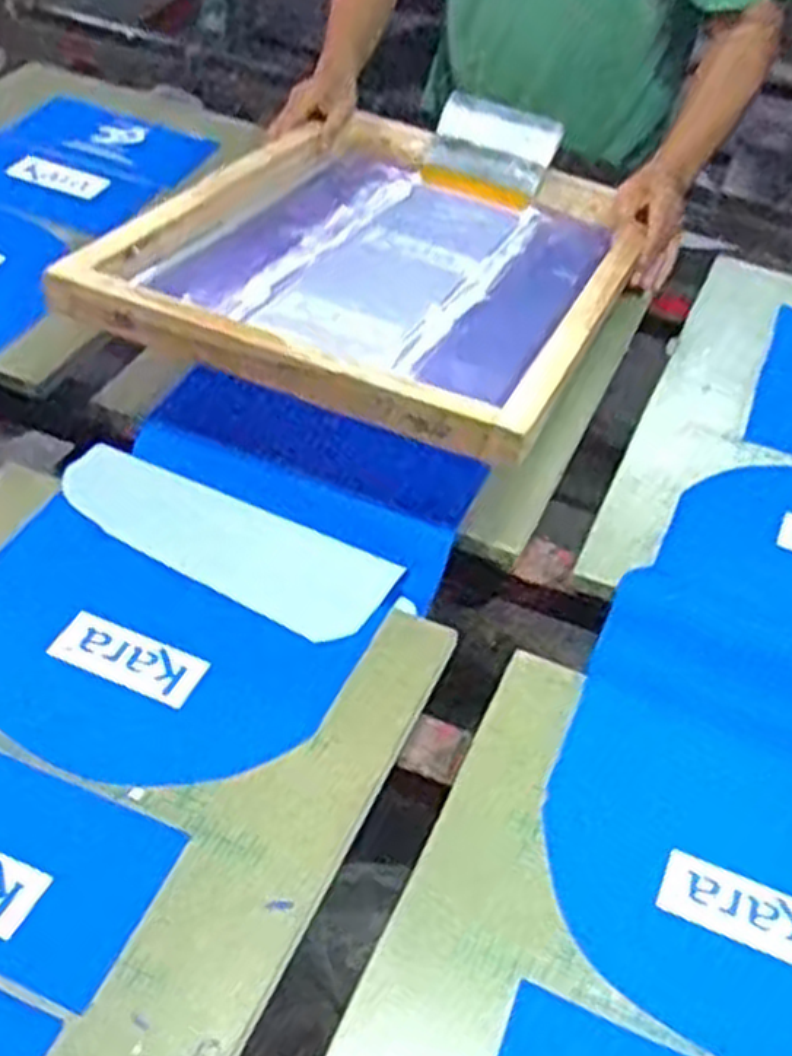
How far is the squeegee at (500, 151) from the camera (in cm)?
135.1
